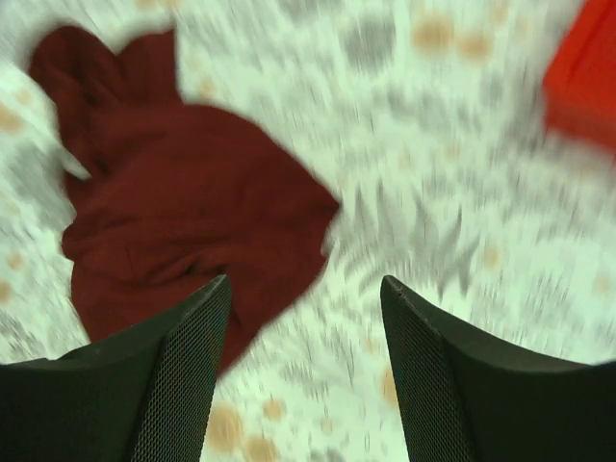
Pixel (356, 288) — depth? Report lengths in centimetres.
33.0 cm.
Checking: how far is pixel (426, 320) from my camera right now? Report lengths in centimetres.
9.6 cm.
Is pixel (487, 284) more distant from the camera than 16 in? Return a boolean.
False
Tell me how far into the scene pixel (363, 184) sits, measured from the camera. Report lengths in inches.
13.6 in.
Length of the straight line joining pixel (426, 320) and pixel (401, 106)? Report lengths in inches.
11.7 in.
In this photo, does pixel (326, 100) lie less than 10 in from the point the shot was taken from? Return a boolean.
False
